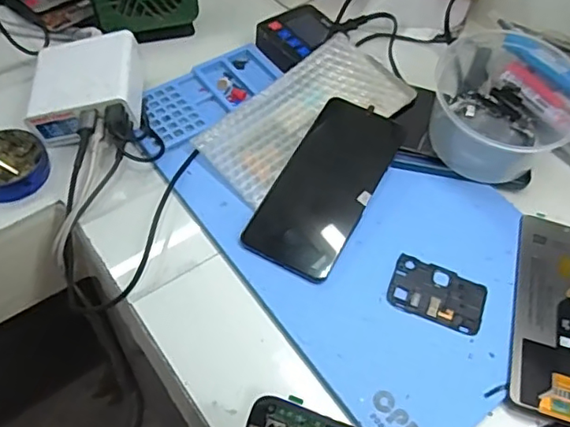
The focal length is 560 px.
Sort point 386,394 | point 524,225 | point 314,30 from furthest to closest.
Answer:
point 314,30, point 524,225, point 386,394

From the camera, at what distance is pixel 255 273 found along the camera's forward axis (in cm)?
41.5

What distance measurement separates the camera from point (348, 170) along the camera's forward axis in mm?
451

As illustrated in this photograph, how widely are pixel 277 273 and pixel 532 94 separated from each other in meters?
0.291

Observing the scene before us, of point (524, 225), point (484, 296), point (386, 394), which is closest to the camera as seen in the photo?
point (386, 394)

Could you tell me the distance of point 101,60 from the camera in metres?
0.486

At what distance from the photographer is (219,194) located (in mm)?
455

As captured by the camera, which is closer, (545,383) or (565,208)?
(545,383)

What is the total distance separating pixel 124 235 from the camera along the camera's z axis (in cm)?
44.2

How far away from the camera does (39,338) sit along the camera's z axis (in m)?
1.110

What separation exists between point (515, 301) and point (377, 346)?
0.371ft

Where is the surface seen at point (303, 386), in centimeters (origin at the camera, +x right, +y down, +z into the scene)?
(1.4, 12.5, 40.7)

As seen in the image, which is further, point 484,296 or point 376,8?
point 376,8

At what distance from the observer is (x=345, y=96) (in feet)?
1.609

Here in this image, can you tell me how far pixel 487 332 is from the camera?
15.78 inches

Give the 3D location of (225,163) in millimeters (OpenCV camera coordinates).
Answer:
(-48, -41, 458)

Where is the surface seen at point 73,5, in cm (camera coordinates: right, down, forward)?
(-22.1, -21.8, 59.1)

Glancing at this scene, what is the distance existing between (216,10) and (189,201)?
1.031 ft

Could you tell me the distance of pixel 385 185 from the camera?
46.8 cm

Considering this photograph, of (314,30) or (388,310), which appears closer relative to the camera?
(388,310)

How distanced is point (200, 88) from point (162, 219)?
0.478 feet

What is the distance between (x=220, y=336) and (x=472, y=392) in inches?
7.11

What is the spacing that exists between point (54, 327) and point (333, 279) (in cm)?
87.5
